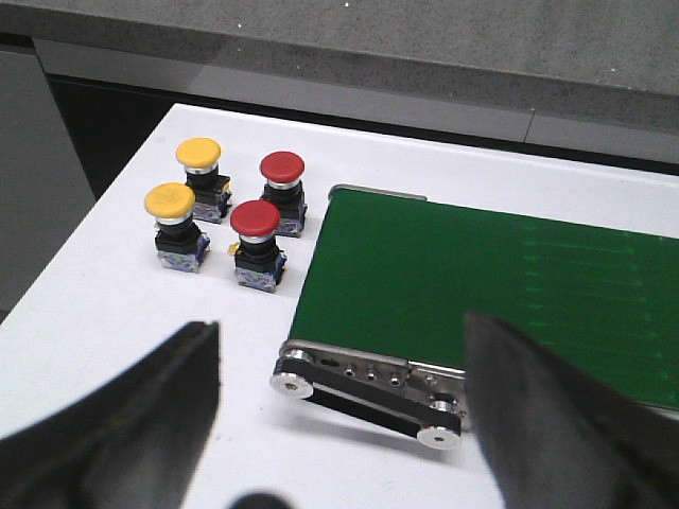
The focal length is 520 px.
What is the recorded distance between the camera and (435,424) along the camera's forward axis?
0.320m

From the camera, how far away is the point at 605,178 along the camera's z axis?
56.3 cm

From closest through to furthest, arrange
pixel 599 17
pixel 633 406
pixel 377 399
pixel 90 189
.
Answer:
pixel 633 406, pixel 377 399, pixel 599 17, pixel 90 189

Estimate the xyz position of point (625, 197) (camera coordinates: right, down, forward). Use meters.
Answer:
(0.293, -0.036, 0.544)

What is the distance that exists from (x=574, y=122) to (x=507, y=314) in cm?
29.9

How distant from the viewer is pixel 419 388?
33.4 centimetres

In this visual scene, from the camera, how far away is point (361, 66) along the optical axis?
1.820 ft

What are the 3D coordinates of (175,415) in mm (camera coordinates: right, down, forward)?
(-31, 35, 100)

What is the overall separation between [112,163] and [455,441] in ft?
2.066

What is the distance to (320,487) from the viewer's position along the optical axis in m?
0.339

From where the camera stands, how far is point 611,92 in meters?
0.516

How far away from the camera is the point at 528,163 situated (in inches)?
22.75

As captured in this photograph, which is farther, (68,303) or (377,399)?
(68,303)

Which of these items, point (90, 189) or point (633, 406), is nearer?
point (633, 406)

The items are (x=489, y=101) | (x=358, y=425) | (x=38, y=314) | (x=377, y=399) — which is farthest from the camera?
(x=489, y=101)

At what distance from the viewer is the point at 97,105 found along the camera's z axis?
2.237 ft

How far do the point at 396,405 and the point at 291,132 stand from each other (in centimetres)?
37.3

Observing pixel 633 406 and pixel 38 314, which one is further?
pixel 38 314

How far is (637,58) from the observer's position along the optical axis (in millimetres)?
551

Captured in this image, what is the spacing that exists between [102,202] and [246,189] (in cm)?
13.9

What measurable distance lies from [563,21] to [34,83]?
653 mm

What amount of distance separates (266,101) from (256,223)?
27.0 centimetres

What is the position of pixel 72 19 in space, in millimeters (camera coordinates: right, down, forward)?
(-300, -239, 592)
